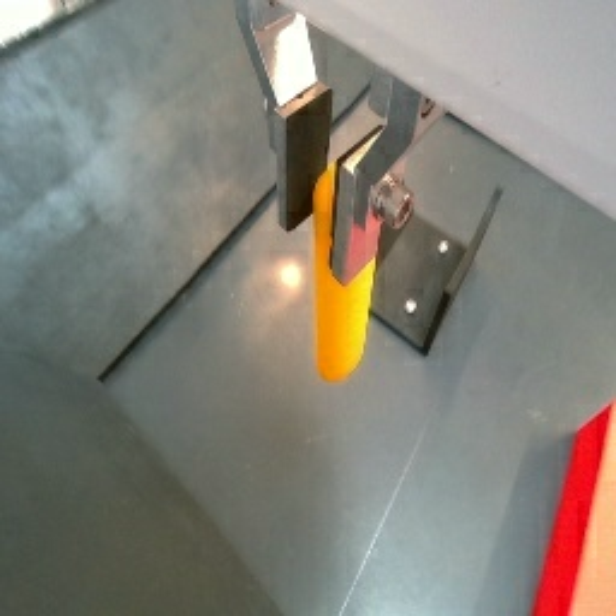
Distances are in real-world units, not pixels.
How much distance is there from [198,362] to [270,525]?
5.18 inches

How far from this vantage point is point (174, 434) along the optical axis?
1.066ft

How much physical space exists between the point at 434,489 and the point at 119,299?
305 millimetres

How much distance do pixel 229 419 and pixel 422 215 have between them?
0.926 ft

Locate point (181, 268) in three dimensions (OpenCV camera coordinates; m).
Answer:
(-0.121, -0.032, 0.383)

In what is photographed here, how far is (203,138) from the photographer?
0.400 m

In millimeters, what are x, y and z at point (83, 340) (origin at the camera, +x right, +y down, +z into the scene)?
(-193, 20, 332)

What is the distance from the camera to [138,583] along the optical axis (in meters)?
0.220

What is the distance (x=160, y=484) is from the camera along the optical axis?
0.286m

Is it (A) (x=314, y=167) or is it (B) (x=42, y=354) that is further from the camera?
(B) (x=42, y=354)

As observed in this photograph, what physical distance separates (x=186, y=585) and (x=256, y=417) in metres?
0.118

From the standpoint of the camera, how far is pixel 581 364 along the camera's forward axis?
14.12 inches

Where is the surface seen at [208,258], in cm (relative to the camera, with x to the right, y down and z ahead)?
(-9.9, -4.2, 40.1)

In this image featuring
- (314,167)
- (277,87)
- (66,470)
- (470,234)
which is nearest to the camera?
(277,87)

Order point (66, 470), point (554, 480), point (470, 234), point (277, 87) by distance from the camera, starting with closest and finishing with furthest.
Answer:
point (277, 87) < point (66, 470) < point (554, 480) < point (470, 234)

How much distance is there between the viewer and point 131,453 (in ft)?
0.964

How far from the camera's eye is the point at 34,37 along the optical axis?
325 millimetres

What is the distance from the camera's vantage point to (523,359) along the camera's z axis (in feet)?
1.184

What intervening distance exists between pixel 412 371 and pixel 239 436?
0.542 ft

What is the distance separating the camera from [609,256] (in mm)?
419

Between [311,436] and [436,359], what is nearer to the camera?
[311,436]

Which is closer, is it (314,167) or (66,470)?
(314,167)

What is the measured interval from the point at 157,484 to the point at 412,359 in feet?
0.778
